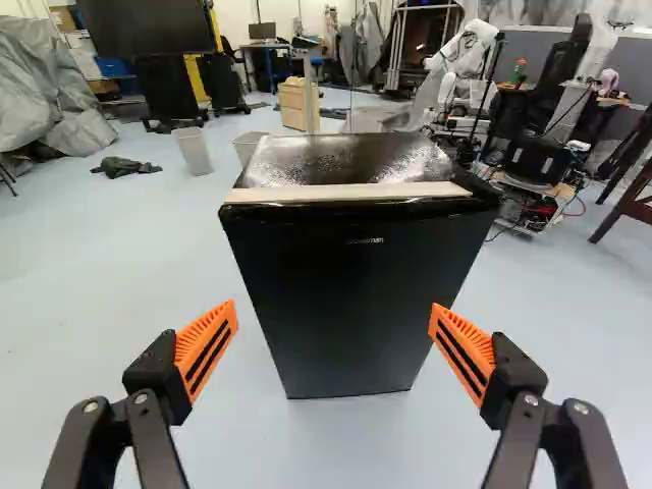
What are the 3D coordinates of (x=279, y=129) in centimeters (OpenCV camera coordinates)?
(-89.7, -197.6, 384.0)

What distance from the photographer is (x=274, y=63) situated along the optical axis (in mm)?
6123

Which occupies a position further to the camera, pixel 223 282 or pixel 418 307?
pixel 223 282

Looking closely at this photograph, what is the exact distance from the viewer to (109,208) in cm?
203.2

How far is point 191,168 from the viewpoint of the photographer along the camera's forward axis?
2467mm

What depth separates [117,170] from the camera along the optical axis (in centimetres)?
249.7

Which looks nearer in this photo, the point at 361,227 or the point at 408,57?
the point at 361,227

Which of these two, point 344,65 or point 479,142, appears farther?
point 344,65

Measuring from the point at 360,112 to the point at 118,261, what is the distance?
4175 mm

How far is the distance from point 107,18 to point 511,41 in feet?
15.353

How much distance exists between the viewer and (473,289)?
4.398 feet

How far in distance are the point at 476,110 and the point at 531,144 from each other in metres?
1.043

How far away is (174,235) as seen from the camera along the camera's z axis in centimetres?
173.1

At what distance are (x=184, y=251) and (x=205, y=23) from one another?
312.0cm

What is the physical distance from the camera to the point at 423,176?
492 millimetres

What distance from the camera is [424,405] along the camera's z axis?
91.0 cm

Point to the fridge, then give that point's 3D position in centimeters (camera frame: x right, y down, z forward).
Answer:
(351, 296), at (3.5, 9.5, 54.3)

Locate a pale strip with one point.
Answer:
(347, 192)

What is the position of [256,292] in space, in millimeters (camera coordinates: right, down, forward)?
(-172, 83, 523)
